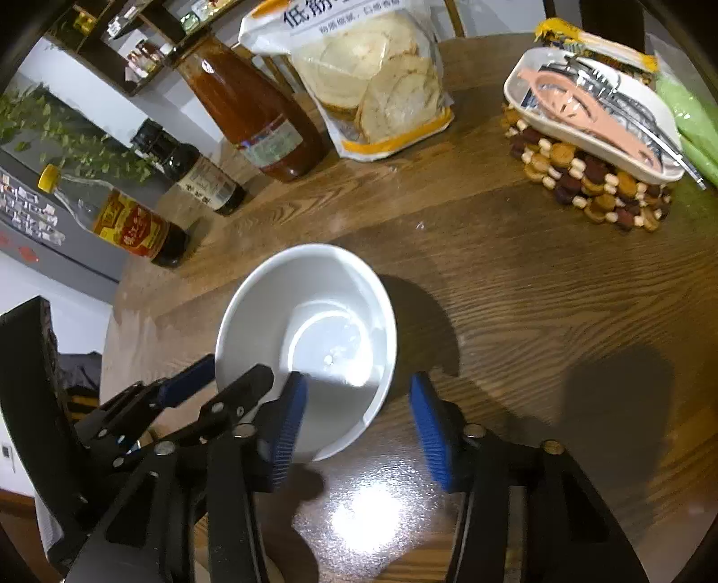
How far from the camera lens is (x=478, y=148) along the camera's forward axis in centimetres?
18.1

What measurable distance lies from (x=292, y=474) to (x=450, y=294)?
16.1cm

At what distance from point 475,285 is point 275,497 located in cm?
20.2

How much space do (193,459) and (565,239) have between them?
0.22 meters

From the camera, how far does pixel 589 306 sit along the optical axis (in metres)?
0.12

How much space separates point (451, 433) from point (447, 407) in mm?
17

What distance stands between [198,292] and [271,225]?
11.6cm

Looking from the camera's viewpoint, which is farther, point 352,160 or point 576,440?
point 352,160

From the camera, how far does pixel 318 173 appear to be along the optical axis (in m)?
0.25

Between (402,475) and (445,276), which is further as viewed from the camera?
(445,276)

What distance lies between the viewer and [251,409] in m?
0.13

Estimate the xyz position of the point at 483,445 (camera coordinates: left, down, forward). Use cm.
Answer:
(-3.8, 4.2, 7.0)

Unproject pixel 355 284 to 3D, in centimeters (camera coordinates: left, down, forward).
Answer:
(0.0, -1.2, 14.9)

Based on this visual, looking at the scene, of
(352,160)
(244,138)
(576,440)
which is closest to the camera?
(576,440)

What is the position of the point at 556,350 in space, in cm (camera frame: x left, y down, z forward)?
(-11.1, 2.4, 12.3)

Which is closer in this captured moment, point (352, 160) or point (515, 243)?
point (515, 243)

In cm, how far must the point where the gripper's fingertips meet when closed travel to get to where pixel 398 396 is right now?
3.7

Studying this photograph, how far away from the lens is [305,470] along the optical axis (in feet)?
0.53

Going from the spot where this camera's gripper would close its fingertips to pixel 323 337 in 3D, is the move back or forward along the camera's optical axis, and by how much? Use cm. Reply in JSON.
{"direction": "forward", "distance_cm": 5.0}

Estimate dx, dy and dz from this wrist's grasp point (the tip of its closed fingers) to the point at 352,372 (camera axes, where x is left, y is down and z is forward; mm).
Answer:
(4, 3, 36)

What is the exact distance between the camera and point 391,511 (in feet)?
0.43

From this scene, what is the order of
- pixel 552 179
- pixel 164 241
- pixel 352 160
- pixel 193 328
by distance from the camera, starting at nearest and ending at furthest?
pixel 552 179, pixel 352 160, pixel 193 328, pixel 164 241

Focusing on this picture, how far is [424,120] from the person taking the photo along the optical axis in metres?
0.18

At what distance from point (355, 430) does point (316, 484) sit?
3.30 inches

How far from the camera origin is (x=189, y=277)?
295 mm

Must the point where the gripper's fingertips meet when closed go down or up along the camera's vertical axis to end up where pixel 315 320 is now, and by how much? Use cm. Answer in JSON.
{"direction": "up", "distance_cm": 2.8}

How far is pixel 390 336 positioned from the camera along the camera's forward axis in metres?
0.12
